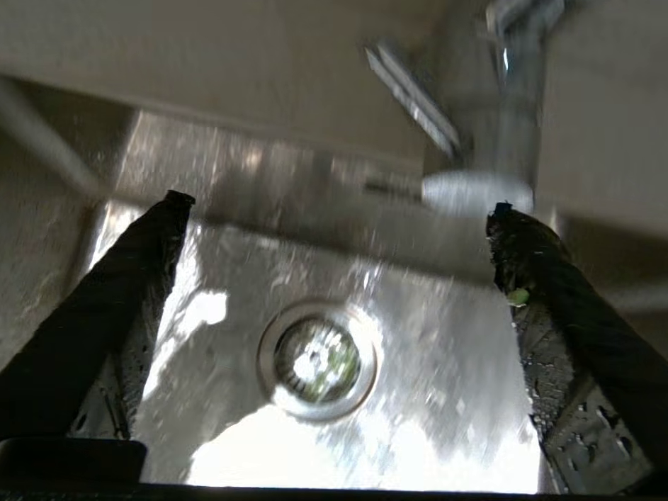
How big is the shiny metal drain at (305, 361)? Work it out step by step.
True span ≈ 11.3 cm
Edge pixels: (258, 361), (377, 361)
Span in the image = 377 − 258 = 119 px
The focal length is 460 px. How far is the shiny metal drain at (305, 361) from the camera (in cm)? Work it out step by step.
Distance = focal length × true span ÷ span in the image = 460 × 11.3 ÷ 119 = 43.7 cm
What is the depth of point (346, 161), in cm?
26.3
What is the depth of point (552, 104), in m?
0.27
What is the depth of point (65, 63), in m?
0.24
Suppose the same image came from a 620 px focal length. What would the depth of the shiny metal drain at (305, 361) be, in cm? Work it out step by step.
Distance = focal length × true span ÷ span in the image = 620 × 11.3 ÷ 119 = 58.9 cm
